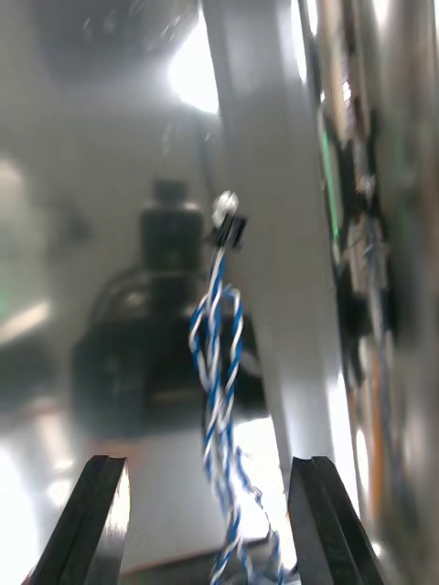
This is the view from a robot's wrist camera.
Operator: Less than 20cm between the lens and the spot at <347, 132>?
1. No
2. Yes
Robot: 2.
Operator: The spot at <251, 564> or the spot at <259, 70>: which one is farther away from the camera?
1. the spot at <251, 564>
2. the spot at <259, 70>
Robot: 1.
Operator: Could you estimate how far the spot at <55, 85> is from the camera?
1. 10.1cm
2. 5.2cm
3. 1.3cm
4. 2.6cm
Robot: 1.
